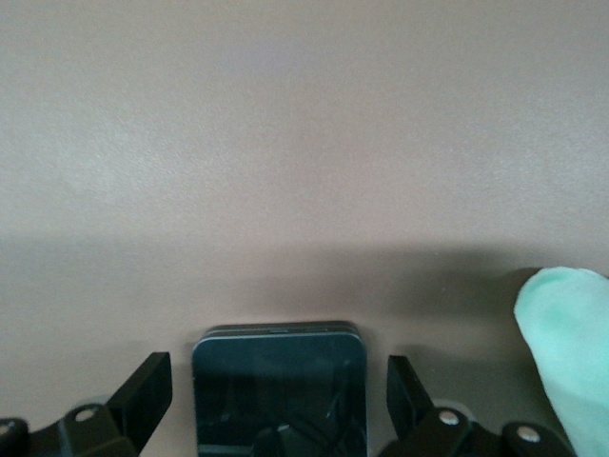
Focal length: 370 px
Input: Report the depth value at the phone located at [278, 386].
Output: Approximately 15.6 centimeters
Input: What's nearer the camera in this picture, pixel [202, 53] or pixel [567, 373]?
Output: Pixel [567, 373]
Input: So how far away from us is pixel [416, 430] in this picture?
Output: Approximately 9.9 centimeters
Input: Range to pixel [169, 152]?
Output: Approximately 16.0 centimeters
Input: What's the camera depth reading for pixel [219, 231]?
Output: Approximately 16.2 centimeters
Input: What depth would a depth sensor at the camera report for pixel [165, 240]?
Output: Approximately 16.2 centimeters
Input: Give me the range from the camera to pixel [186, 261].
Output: Approximately 16.2 centimeters
